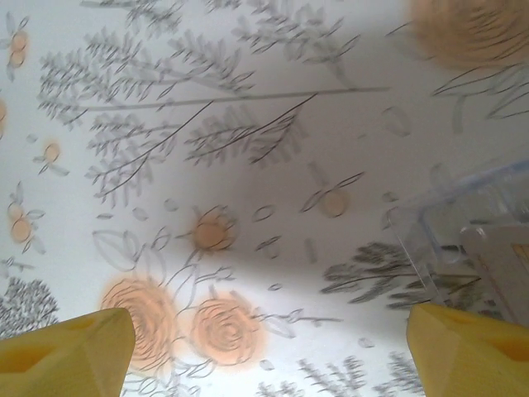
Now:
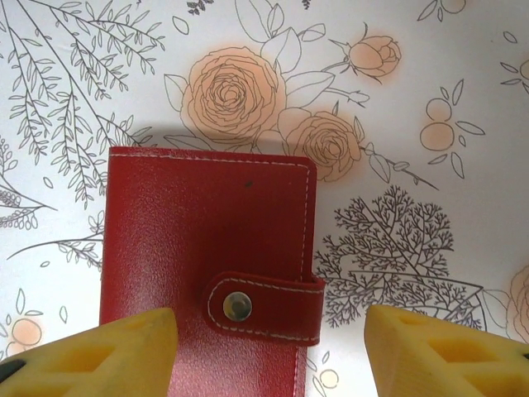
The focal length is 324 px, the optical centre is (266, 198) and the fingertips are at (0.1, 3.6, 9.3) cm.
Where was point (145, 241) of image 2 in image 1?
out of view
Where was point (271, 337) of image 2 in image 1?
out of view
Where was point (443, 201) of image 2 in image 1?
[41, 274]
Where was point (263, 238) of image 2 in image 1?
out of view
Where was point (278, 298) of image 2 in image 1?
out of view
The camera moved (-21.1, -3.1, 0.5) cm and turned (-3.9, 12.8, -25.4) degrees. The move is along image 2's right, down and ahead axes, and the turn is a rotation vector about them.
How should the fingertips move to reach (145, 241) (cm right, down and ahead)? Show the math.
Match in image 1: out of view, so can't triangulate
Estimated depth ≈ 11.2 cm
Right of the camera = (x − centre x) × depth / focal length = (145 − 266) × 11.2 / 324 = -4.2 cm
Down from the camera = (y − centre y) × depth / focal length = (241 − 198) × 11.2 / 324 = 1.5 cm
Offset = (right, down, depth) − fingertips = (-4.2, 1.5, 11.2) − (0.1, 3.6, 9.3) = (-4.3, -2.1, 1.9) cm
Between the fingers? no
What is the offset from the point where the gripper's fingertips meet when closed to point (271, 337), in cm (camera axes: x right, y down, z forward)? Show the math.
Match in image 1: out of view, so can't triangulate
Estimated depth ≈ 10.7 cm
Right of the camera = (x − centre x) × depth / focal length = (271 − 266) × 10.7 / 324 = 0.2 cm
Down from the camera = (y − centre y) × depth / focal length = (337 − 198) × 10.7 / 324 = 4.6 cm
Offset = (right, down, depth) − fingertips = (0.2, 4.6, 10.7) − (0.1, 3.6, 9.3) = (0.1, 1.0, 1.4) cm
Between the fingers? maybe
